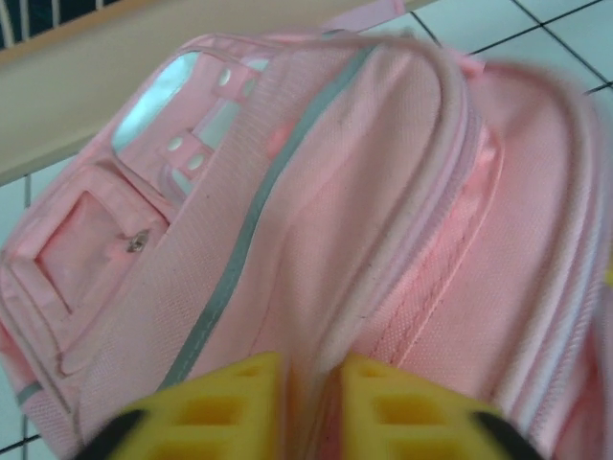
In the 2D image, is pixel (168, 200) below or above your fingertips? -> Above.
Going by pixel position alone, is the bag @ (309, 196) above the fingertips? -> Yes.
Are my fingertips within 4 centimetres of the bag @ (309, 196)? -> No.
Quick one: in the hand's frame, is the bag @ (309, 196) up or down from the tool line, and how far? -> 2.4 centimetres up.
